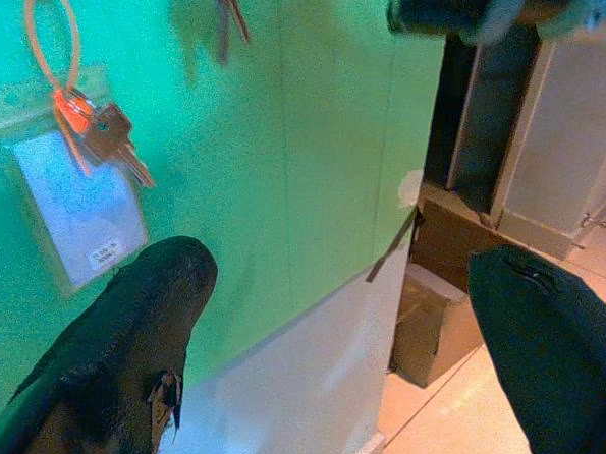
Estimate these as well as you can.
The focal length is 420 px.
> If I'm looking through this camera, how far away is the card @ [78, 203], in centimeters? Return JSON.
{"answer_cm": 22.3}
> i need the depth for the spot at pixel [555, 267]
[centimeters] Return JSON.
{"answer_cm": 8.2}
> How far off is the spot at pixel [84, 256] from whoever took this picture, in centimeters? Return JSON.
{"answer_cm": 23.8}
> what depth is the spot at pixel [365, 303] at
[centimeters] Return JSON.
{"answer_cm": 54.0}
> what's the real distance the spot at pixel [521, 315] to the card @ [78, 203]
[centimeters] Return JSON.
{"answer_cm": 21.9}
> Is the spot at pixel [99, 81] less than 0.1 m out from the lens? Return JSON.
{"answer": false}
